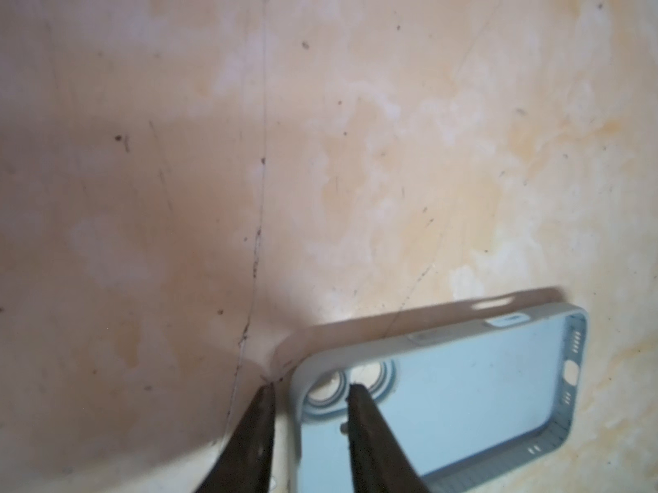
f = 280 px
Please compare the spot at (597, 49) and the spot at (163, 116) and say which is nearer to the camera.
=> the spot at (163, 116)
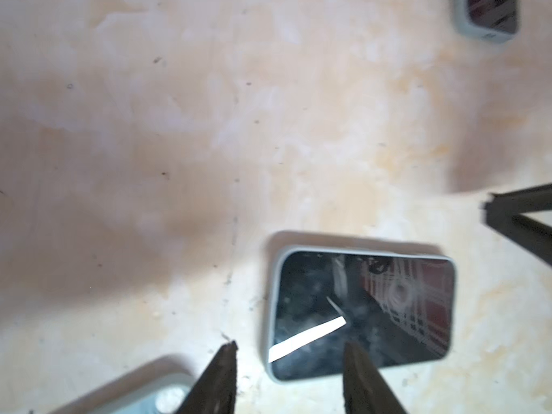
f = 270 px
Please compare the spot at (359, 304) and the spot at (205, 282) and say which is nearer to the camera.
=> the spot at (205, 282)
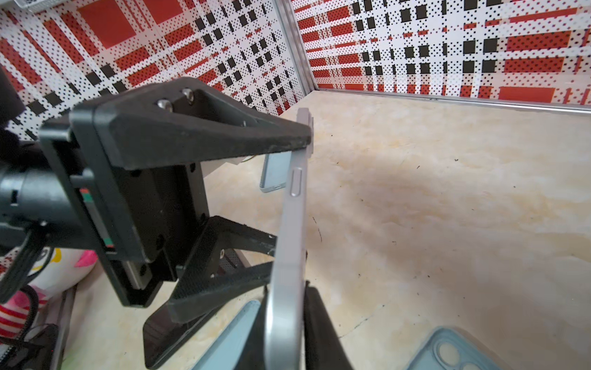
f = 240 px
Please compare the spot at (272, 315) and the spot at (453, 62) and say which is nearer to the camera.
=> the spot at (272, 315)
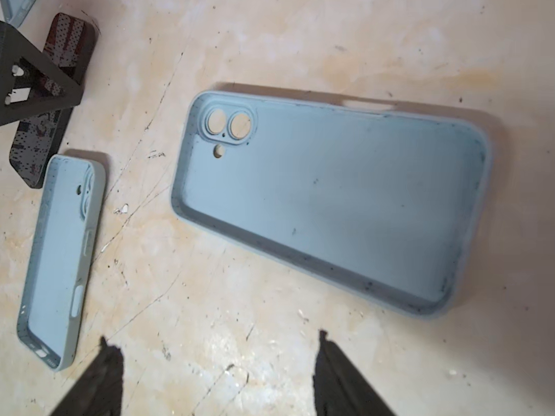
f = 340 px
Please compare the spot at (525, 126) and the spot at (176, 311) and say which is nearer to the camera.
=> the spot at (525, 126)
